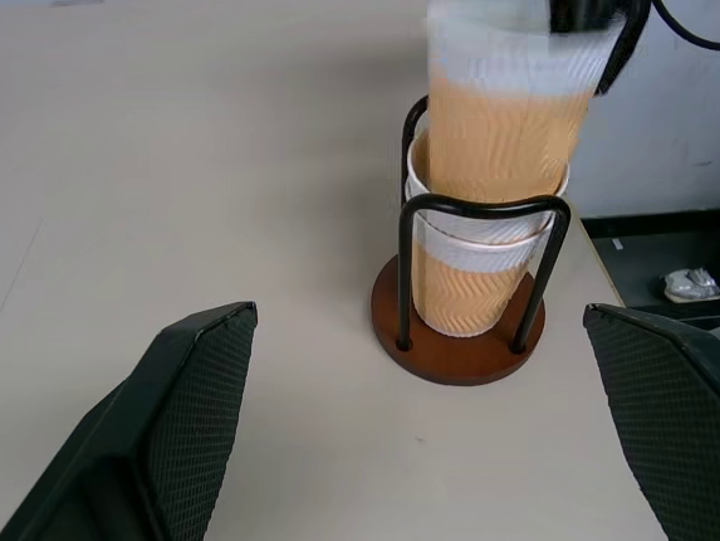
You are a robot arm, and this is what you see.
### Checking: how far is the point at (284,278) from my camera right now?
~34.1 cm

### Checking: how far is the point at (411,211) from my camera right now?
~22.0 cm

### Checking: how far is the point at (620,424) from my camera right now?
~9.1 cm

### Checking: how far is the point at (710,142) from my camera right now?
~98.3 cm

